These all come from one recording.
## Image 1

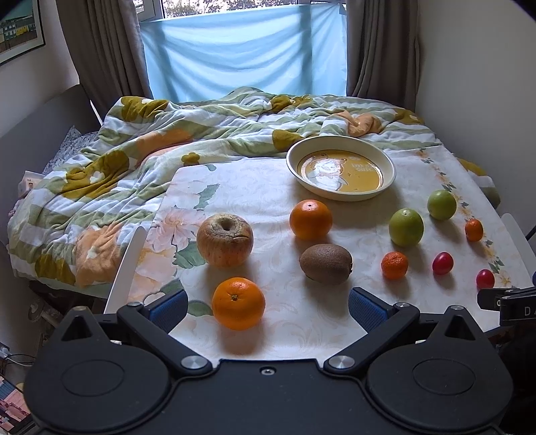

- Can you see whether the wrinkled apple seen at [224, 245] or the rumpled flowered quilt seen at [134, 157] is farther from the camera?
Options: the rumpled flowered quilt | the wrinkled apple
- the rumpled flowered quilt
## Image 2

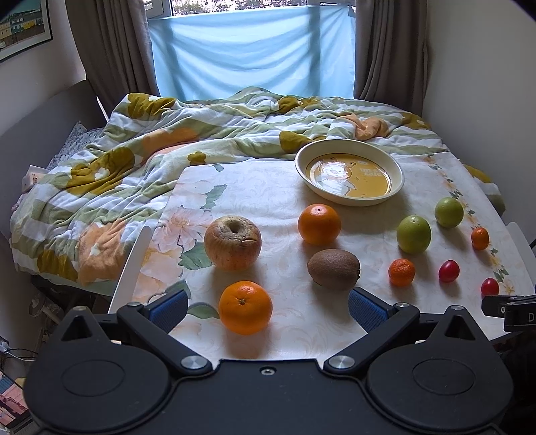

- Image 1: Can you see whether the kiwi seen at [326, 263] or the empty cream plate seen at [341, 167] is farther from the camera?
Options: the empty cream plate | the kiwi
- the empty cream plate
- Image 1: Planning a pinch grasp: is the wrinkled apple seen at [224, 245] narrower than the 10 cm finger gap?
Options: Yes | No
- Yes
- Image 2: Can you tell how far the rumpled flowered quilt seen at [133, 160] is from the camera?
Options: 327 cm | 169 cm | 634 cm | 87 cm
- 87 cm
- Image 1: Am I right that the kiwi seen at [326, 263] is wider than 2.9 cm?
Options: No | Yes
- Yes
